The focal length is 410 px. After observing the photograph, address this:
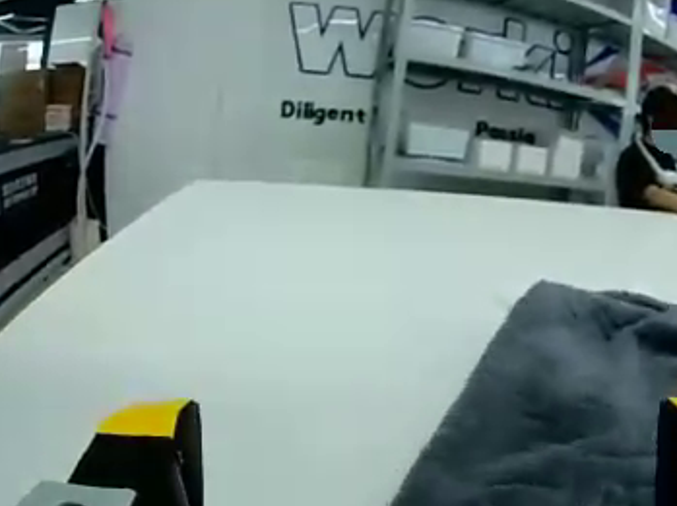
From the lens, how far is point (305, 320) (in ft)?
1.097

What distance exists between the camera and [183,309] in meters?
0.335

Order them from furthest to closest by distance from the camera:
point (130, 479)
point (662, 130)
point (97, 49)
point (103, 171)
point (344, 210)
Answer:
1. point (103, 171)
2. point (97, 49)
3. point (662, 130)
4. point (344, 210)
5. point (130, 479)

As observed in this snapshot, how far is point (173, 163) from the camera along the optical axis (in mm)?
2370

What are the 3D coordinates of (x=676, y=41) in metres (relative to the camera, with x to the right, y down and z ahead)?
(2.353, -1.538, 1.918)

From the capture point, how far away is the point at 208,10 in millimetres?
2110

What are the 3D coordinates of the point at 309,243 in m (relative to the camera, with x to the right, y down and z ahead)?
(-0.038, -0.012, 0.530)

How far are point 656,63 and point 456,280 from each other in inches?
141.14

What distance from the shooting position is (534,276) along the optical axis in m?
0.457

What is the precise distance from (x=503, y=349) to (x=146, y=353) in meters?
0.241

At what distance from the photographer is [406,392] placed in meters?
0.250

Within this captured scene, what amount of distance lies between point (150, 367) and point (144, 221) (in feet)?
1.222

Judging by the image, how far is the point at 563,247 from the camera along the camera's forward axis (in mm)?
586

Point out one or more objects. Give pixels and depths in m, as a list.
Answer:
- fluffy grey towel (604,421): 0.169 m
- big white table (245,305): 0.354 m

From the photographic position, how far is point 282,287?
39.4 cm

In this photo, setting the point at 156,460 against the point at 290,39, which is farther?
the point at 290,39

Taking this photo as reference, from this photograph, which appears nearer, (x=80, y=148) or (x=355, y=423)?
(x=355, y=423)

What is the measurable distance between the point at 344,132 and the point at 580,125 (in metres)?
1.797
